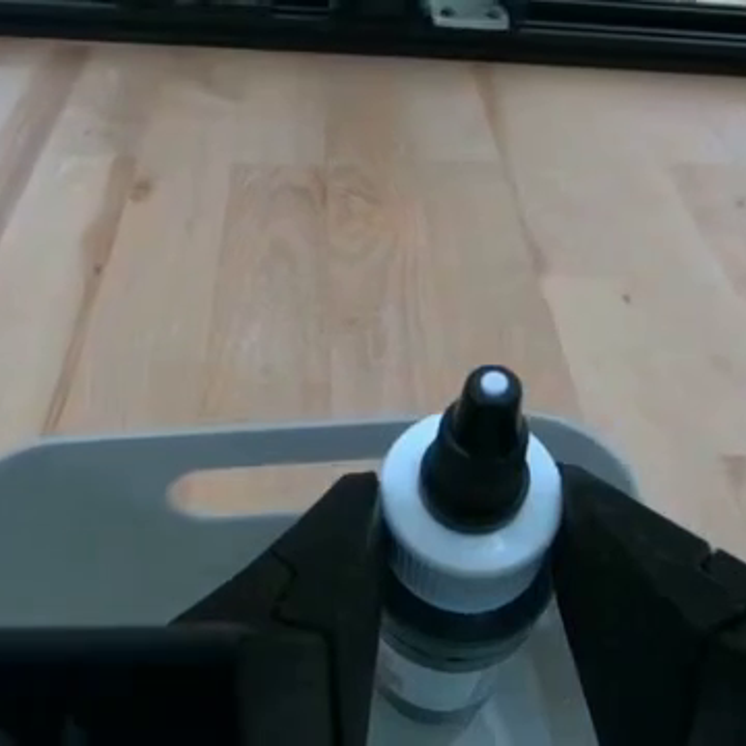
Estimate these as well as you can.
<question>Give the distance from the end effector fingertips to the dark bottle at (465, 541).</question>
<answer>Distance from the fingertips to the dark bottle at (465, 541): 0.8 inches.</answer>
